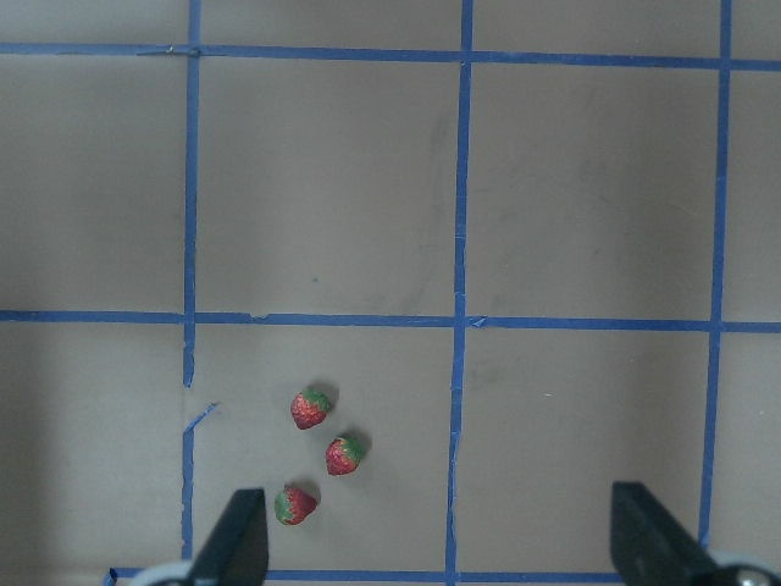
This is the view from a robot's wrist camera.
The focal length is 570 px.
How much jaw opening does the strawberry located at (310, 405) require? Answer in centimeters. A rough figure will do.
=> roughly 3 centimeters
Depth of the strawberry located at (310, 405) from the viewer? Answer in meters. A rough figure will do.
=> roughly 0.49 meters
